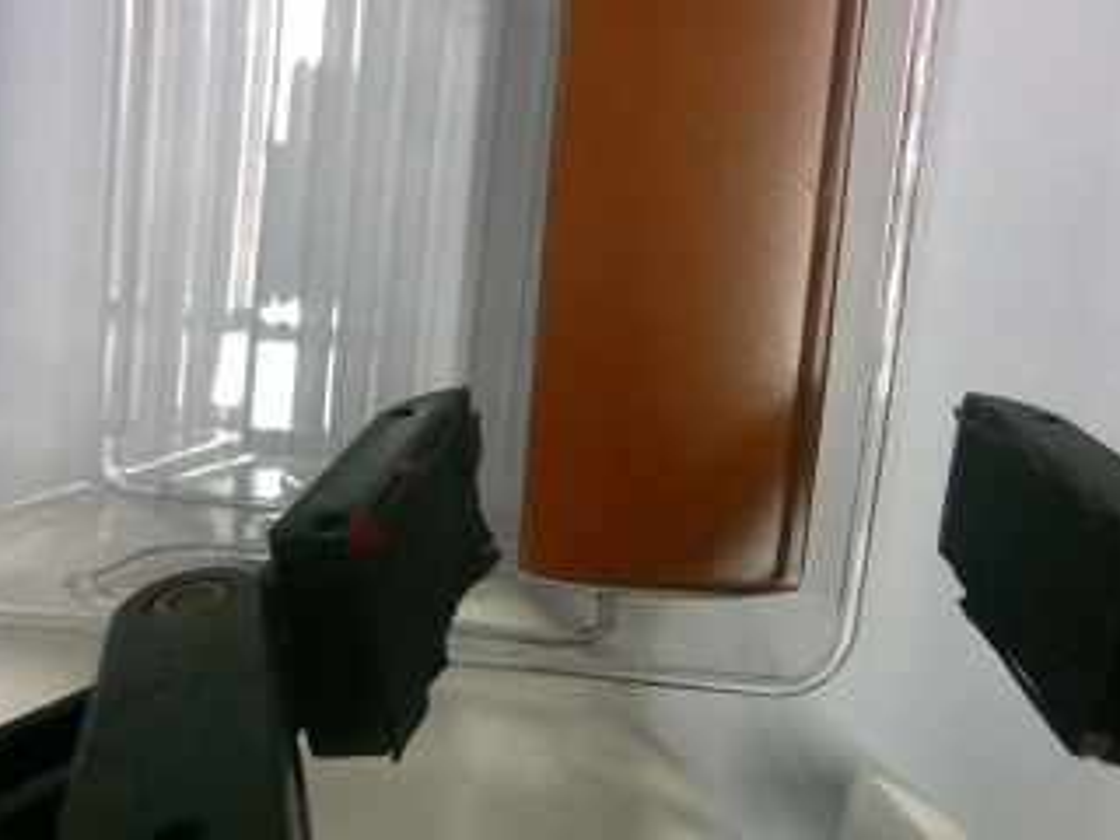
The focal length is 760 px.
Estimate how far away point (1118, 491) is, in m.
0.076
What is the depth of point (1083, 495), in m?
0.077
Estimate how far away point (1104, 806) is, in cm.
20.3
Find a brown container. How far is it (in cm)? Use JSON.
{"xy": [708, 82], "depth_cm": 11.8}
